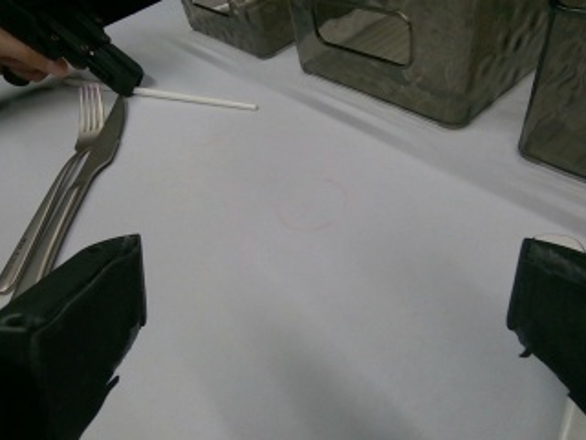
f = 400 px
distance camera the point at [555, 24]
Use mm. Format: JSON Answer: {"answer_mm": 164}
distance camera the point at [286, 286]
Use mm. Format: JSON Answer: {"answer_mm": 189}
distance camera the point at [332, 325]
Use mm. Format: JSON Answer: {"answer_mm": 171}
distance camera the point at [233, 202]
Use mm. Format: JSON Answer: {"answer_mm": 237}
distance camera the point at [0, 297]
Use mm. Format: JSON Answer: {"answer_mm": 223}
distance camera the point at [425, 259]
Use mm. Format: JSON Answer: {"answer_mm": 183}
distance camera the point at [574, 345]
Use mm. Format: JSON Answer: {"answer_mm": 76}
